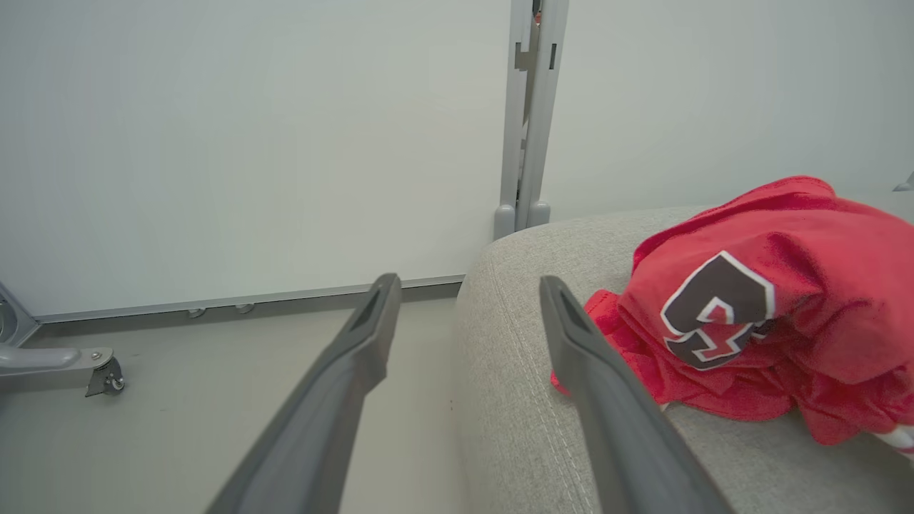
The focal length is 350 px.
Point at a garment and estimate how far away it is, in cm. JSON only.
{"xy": [757, 320], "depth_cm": 13.7}
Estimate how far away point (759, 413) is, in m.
0.173
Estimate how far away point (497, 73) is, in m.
0.500
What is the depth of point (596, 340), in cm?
8.2
